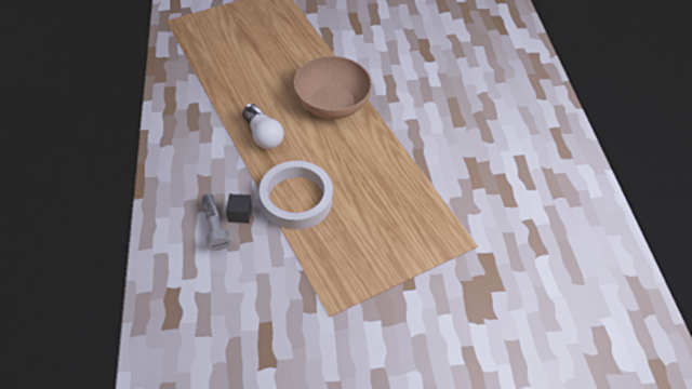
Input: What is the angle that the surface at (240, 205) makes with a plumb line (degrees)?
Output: 88°
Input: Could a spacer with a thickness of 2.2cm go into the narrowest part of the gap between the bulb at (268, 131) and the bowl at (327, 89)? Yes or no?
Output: yes
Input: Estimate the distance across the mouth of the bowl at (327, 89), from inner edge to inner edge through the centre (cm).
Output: 11.1cm
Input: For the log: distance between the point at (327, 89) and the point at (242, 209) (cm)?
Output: 26.5cm
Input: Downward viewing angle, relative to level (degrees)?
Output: 54°
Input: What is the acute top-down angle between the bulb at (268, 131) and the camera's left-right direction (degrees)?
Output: 55°
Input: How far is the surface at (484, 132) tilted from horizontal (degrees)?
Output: 0°
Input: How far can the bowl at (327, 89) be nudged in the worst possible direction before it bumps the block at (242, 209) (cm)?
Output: 16.4cm
